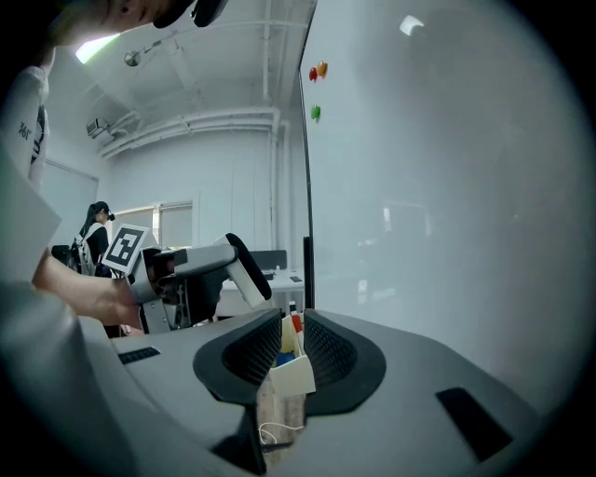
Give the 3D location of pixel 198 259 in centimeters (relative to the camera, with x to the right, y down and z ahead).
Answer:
(-11.8, 2.5, 14.9)

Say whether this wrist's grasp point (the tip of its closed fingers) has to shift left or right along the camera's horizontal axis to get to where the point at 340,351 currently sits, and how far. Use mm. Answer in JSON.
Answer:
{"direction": "right", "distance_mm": 31}

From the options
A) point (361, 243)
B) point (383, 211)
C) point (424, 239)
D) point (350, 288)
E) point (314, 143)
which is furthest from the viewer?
point (314, 143)

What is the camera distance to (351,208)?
140 millimetres

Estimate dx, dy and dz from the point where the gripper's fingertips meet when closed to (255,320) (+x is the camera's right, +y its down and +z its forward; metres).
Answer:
(-0.019, 0.001, -0.025)

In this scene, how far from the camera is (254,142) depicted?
1853 mm

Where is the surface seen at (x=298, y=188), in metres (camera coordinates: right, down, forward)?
(0.033, -0.717, 1.943)

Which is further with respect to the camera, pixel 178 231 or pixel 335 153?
pixel 178 231

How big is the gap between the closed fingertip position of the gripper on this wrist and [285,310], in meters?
2.009

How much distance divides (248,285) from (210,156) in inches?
94.59

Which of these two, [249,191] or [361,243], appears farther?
[249,191]

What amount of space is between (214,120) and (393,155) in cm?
249.4

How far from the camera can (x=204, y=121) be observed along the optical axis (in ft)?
4.772

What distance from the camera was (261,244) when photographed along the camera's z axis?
1.882 m

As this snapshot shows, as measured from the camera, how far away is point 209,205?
1774mm

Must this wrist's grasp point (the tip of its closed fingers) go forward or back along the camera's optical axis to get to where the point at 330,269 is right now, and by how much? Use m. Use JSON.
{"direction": "forward", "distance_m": 0.098}

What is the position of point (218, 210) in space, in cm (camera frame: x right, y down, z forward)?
(-108.6, -40.0, 179.6)

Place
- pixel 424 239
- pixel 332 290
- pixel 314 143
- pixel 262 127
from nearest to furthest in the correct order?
pixel 424 239, pixel 332 290, pixel 314 143, pixel 262 127

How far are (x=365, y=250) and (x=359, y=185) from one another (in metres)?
0.061

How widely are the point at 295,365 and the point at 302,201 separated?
191.9 centimetres

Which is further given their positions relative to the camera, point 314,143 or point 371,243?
point 314,143

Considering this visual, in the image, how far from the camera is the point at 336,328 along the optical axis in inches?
2.92

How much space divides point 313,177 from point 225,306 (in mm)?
2106

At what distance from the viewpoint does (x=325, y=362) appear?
0.238ft

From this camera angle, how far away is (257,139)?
1.857 m

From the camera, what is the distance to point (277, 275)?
154.9 cm

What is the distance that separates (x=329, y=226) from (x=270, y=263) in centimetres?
166.4
